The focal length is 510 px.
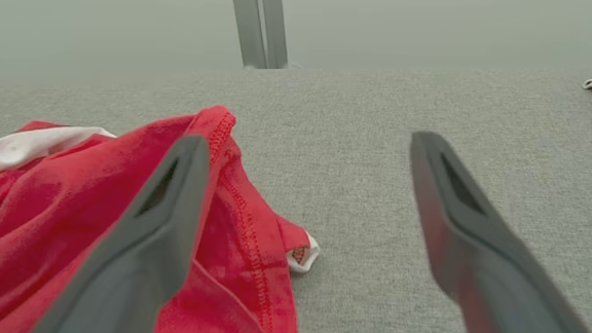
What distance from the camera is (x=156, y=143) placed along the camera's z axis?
234 mm

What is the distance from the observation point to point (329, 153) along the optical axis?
35.6 cm

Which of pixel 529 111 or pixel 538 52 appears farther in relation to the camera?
pixel 538 52

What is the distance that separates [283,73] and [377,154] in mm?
173

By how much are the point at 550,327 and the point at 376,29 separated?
748 millimetres

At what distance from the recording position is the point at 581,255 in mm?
268

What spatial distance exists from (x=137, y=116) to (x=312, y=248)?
232 millimetres

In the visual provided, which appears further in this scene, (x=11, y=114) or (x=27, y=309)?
(x=11, y=114)

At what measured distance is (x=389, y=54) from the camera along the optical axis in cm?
78.7

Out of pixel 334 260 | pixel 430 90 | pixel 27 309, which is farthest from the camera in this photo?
pixel 430 90

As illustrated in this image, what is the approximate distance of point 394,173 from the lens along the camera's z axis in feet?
1.092

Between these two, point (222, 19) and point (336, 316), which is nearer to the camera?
point (336, 316)

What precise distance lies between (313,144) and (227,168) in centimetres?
12.9

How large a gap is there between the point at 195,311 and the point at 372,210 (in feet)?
0.404

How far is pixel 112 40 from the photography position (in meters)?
0.849

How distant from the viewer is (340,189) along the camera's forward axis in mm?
324

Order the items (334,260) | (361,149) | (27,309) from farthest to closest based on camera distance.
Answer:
(361,149) → (334,260) → (27,309)

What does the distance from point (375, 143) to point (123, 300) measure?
0.304 metres

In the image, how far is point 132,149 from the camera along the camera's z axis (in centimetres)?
23.0

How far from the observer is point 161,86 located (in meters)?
0.477

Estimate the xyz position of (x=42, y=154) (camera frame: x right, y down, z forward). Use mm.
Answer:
(-144, -7, 286)

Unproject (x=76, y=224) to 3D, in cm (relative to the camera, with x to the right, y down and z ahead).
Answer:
(-9.7, 2.5, 22.7)

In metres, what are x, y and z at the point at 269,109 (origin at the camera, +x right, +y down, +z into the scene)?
(-0.022, -0.048, 0.421)
